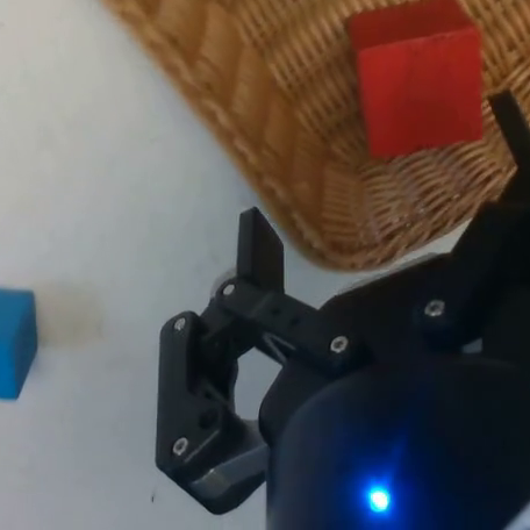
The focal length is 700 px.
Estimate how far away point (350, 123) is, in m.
0.358
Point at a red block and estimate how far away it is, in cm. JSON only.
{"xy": [419, 50], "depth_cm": 28.5}
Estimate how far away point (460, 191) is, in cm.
34.2
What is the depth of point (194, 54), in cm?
29.8
